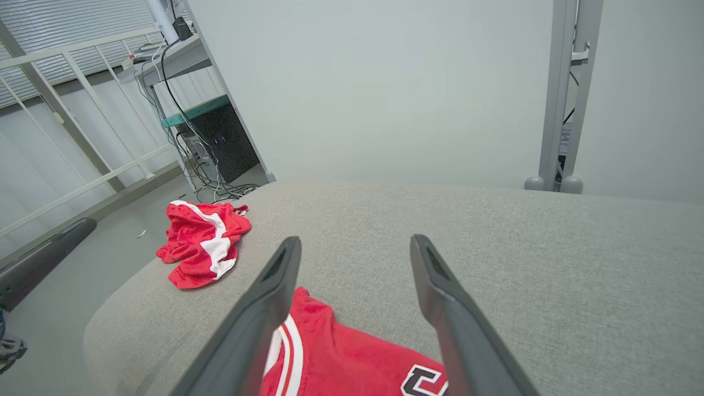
whats closer to the camera the surface at (75, 63) or the surface at (559, 23) the surface at (559, 23)
What depth would a depth sensor at the camera report for the surface at (504, 49)? A rough figure will do. approximately 51cm
So how far is the surface at (611, 165) from the surface at (504, 49)? A rough figure will do. approximately 32cm
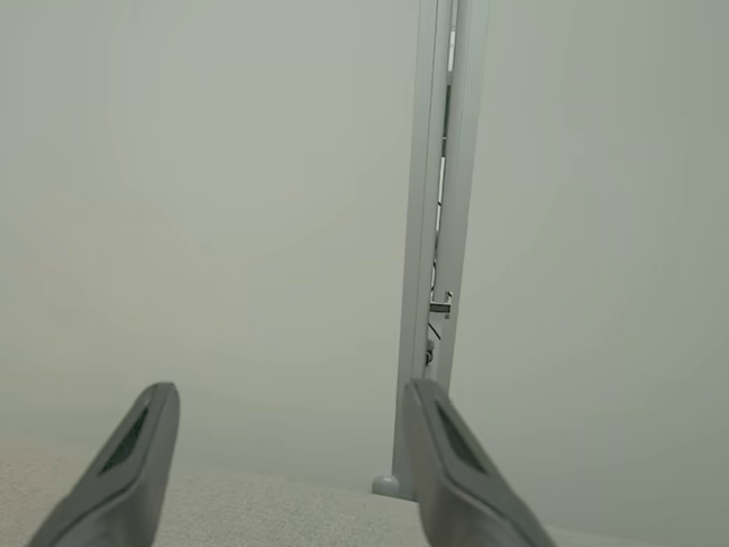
whats closer to the camera the surface at (137, 322) or the surface at (106, 511) the surface at (106, 511)
What depth would a depth sensor at the camera report for the surface at (676, 477)? A rough figure will do. approximately 70cm
So how far is the surface at (676, 477) from the surface at (453, 277)? A rough figure will do. approximately 36cm
